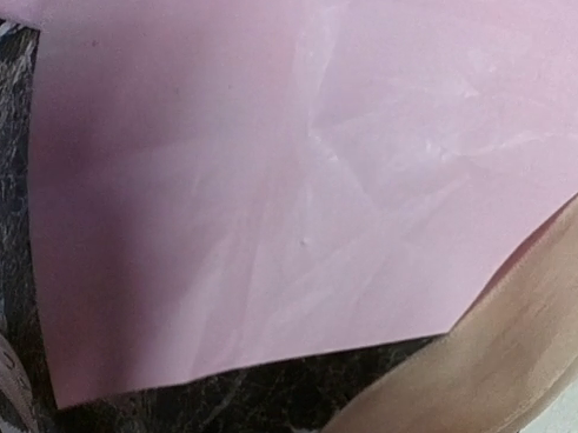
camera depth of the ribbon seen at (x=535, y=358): 7.4 cm
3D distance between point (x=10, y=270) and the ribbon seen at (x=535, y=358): 16.5 cm
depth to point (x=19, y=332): 12.3 cm
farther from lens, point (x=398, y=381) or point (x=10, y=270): point (x=10, y=270)
